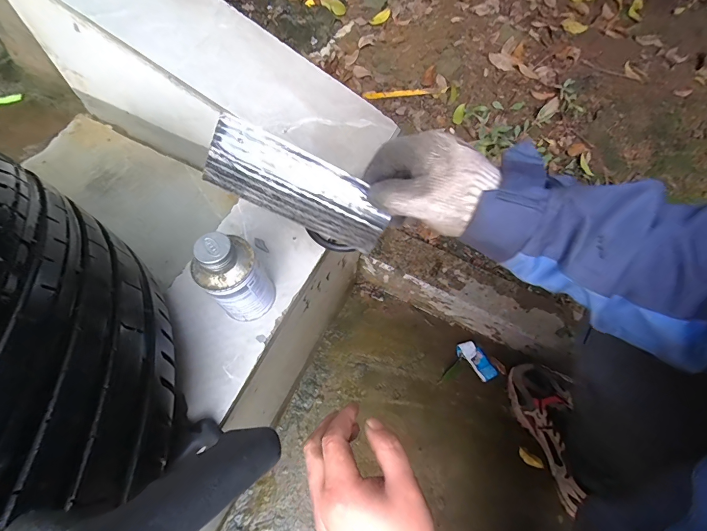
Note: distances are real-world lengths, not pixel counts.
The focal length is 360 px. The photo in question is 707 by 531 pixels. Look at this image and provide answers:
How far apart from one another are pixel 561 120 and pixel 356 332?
2.294 feet

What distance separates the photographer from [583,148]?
0.840 meters

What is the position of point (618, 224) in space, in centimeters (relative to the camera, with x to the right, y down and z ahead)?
(20.4, -3.2, 27.9)

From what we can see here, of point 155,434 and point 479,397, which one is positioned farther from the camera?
point 479,397

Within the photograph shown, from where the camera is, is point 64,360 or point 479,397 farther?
point 479,397

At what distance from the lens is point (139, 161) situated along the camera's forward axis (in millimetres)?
641

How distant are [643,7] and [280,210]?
127.8cm

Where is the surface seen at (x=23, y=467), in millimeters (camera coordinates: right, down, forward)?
(-173, 106, 190)

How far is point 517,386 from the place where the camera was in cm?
71.9

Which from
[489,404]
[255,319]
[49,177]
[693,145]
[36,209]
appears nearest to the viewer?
[36,209]

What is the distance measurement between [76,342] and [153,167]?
0.489 metres

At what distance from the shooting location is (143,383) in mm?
289

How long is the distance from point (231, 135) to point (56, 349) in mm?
216

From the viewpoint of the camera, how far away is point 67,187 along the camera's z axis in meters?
0.602

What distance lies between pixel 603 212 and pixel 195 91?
1.603 feet

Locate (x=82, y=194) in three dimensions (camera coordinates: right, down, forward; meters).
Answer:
(-0.450, -0.118, 0.602)

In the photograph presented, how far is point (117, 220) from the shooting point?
0.599 metres

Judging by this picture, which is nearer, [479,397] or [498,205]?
[498,205]

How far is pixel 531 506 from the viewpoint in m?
0.664

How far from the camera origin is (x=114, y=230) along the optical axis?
0.592 meters

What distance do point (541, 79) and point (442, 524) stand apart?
101.5 cm

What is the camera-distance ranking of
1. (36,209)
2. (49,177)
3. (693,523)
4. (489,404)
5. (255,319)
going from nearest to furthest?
(693,523) < (36,209) < (255,319) < (49,177) < (489,404)

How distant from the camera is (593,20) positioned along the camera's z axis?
100.6 centimetres
